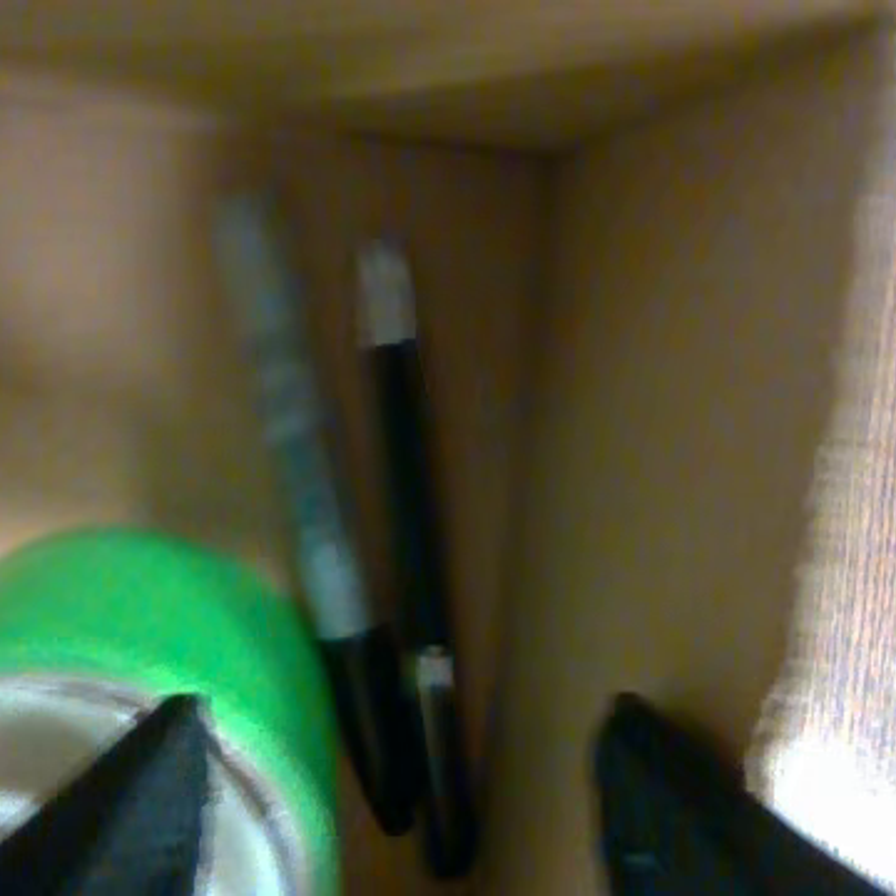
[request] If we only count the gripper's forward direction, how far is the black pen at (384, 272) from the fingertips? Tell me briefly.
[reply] Approximately 8.3 cm.
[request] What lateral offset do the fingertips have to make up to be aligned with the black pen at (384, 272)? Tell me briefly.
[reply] My estimate is 0.6 cm left.
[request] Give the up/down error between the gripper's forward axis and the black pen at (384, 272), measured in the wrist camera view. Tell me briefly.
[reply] Go 3.4 cm up.
